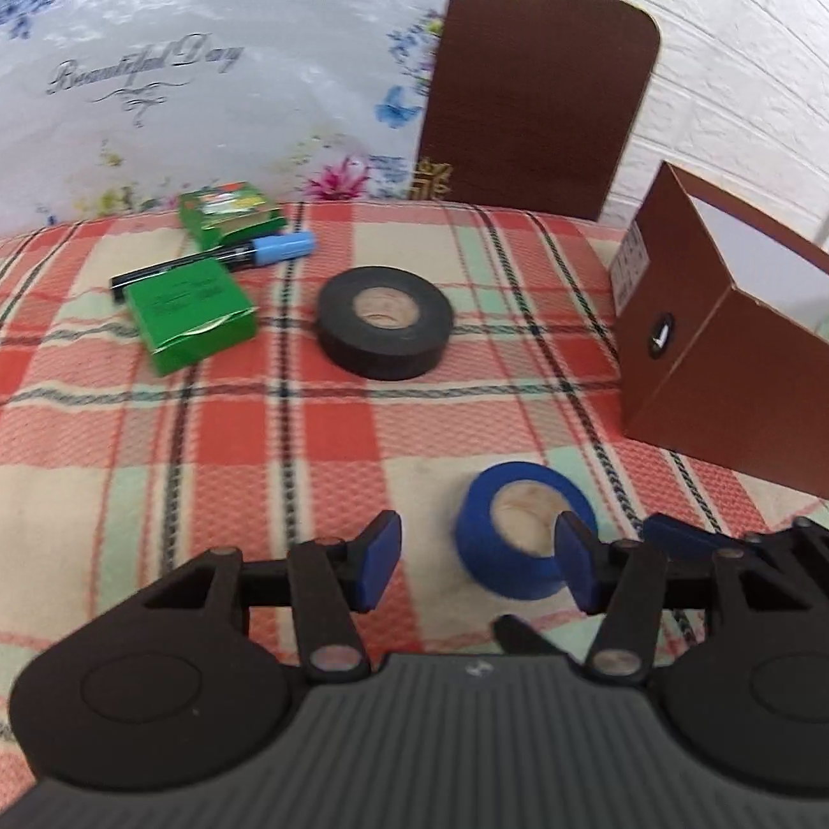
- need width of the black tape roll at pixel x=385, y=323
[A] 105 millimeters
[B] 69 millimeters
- [B]
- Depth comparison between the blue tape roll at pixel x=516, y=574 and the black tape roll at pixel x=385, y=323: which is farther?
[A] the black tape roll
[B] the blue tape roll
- [A]
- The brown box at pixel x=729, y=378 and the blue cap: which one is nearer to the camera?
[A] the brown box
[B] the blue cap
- [A]
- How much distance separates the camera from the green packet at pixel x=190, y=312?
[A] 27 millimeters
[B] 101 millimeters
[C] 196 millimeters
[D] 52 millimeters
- [C]
